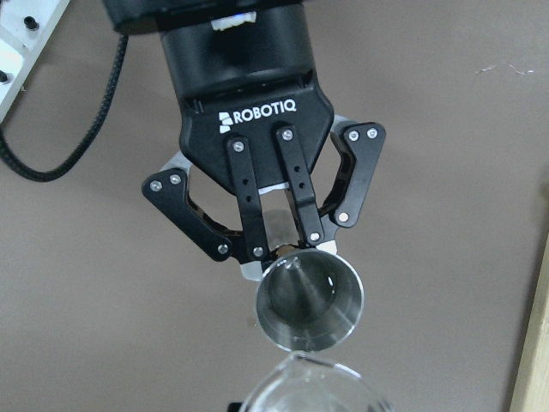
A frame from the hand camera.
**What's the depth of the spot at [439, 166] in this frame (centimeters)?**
around 43.5 cm

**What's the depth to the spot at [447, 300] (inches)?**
around 16.2 in

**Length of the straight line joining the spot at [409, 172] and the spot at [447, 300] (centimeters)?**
around 14.0 cm

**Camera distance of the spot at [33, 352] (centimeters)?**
around 35.2 cm

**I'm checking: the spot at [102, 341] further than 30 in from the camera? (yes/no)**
no

